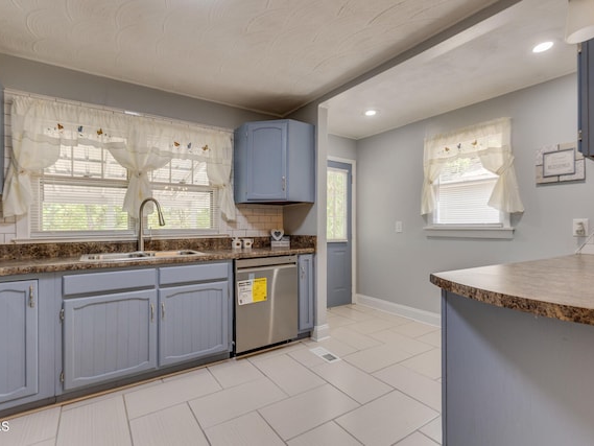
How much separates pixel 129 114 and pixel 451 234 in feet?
11.2

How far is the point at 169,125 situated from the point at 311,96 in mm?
1420

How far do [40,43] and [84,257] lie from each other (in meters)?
1.55

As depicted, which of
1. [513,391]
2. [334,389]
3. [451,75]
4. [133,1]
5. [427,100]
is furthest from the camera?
[427,100]

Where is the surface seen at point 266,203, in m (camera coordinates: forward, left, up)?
(3.26, 0.33, 0.22)

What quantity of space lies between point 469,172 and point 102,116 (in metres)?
3.56

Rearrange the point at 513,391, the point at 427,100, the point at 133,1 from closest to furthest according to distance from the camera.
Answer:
the point at 513,391 < the point at 133,1 < the point at 427,100

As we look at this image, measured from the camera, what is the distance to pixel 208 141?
2.99 meters

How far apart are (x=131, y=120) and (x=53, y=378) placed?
2.03 meters

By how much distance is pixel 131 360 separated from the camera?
6.90 ft

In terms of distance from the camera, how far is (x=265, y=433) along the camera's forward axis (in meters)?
1.68

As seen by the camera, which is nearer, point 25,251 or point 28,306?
point 28,306

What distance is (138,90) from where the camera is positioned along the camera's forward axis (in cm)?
267

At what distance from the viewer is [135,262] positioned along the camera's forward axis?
6.95 ft

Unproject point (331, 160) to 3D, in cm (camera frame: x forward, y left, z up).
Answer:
(420, -48, 87)

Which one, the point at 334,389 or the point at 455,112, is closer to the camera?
the point at 334,389

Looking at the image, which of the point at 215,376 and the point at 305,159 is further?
the point at 305,159

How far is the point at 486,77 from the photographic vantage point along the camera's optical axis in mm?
2637

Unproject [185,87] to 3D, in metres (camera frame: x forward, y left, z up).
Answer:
(2.76, 1.04, 1.26)

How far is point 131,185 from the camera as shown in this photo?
2.59 m

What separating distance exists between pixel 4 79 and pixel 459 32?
3.19 metres

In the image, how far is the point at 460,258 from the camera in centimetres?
324

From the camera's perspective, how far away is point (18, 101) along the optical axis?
216 cm
